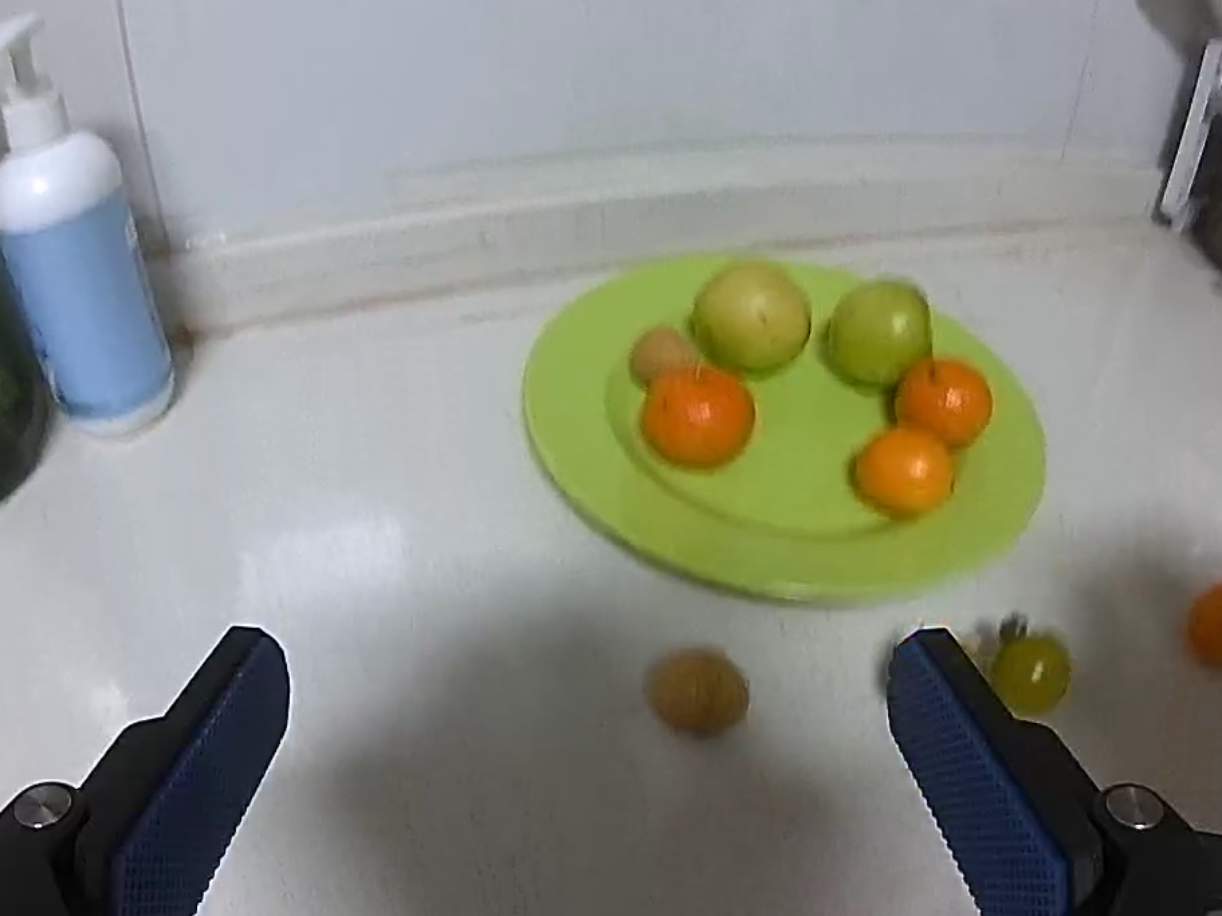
Question: How wide should I open the fingers to get around the small brown fruit at <698, 691> (metres)? Tell me briefly.
Answer: It measures about 0.027 m.

